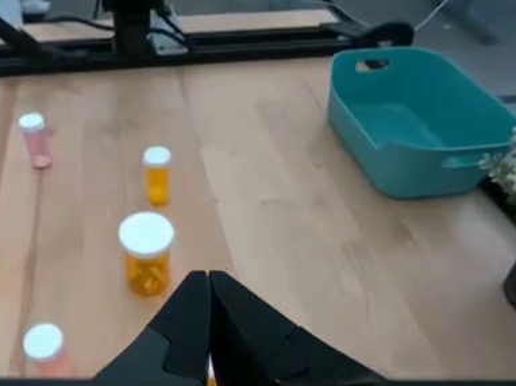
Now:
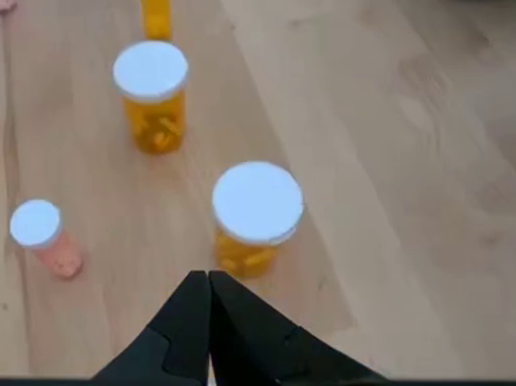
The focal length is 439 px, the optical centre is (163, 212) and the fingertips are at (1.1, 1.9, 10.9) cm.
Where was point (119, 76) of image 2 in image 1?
[122, 236]
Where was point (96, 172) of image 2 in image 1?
[95, 304]
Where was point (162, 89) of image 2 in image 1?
[153, 250]
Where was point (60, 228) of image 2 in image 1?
[61, 347]
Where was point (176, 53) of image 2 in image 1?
[166, 224]
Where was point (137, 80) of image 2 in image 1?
[135, 240]
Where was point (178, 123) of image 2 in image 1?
[164, 273]
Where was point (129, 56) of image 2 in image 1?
[131, 221]
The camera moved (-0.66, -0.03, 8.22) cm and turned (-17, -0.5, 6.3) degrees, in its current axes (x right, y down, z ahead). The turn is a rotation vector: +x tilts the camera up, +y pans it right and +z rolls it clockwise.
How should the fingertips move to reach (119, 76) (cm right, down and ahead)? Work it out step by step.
Match in image 1: (122, 236)
Lens distortion: small
Without the rotation = (122, 236) rotated by (17, 0.5, -6.3) degrees = (120, 108)
Disparity in y = 108 - 76 = 32 px
Pixels from centre = 108 - 212 = -104 px
Depth = (focal length * move down - pixels from centre * move ahead) / disparity = (439 * (-0.03) - (-104) * 8.22) / 32 = (-13.17 - (-854.88)) / 32 = 841.71 / 32 = 26.3 cm
Right of the camera = (x - centre x) * depth / focal length = (119 - 163) * 26.3 / 439 = -2.6 cm
Down from the camera = (y - centre y) * depth / focal length = (76 - 212) * 26.3 / 439 = -8.1 cm
From the fingertips = (right, down, depth) - fingertips = (-2.6, -8.1, 26.3) - (1.1, 1.9, 10.9) = (-3.7, -10.0, 15.4) cm
Between the fingers? no
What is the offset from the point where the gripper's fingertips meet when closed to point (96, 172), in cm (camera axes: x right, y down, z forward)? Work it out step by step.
Match in image 1: (95, 304)
Lens distortion: small
Without the rotation = (95, 304) rotated by (17, 0.5, -6.3) degrees = (103, 179)
Disparity in x = 103 - 96 = 7 px, too small to triangulate
Depth by eye ~ 31.1 cm
Right of the camera = (x - centre x) * depth / focal length = (96 - 163) * 31.1 / 439 = -4.7 cm
Down from the camera = (y - centre y) * depth / focal length = (172 - 212) * 31.1 / 439 = -2.8 cm
From the fingertips = (right, down, depth) - fingertips = (-4.7, -2.8, 31.1) - (1.1, 1.9, 10.9) = (-5.8, -4.7, 20.2) cm
Between the fingers? no
